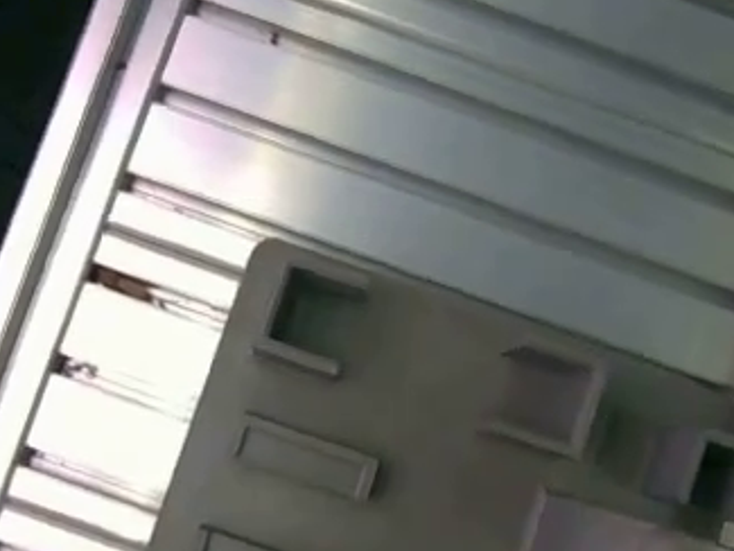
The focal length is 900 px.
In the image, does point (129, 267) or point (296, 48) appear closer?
point (129, 267)

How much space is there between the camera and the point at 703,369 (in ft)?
1.237

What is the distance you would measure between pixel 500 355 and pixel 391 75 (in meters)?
0.126

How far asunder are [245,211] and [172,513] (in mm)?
126

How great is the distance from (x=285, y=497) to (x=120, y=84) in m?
0.187

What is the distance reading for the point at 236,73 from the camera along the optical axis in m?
0.380

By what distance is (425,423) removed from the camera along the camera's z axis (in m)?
0.357

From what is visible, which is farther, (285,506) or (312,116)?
(312,116)

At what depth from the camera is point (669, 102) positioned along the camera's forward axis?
0.393 metres

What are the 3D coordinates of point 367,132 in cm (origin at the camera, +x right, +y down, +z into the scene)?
(-0.1, -5.9, 38.1)

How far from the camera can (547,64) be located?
0.391 metres

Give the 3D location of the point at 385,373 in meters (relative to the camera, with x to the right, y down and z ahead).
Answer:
(0.007, 0.040, 0.359)

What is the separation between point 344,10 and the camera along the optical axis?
0.389 meters

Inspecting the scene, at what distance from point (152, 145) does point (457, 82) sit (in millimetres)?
130

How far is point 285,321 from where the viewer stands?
1.148 ft

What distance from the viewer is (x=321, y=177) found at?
376mm

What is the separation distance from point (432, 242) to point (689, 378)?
12.2cm

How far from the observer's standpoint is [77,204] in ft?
1.199

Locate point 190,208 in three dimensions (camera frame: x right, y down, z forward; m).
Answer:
(-0.073, -0.027, 0.373)

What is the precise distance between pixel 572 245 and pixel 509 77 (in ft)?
0.247

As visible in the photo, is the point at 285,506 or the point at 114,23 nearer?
the point at 285,506
